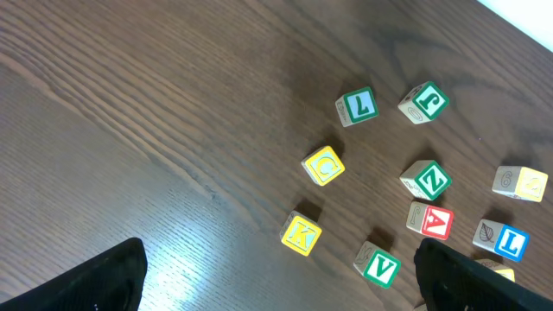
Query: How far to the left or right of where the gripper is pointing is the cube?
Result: 15.3 centimeters to the right.
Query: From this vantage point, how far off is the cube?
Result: 28.0 centimeters.
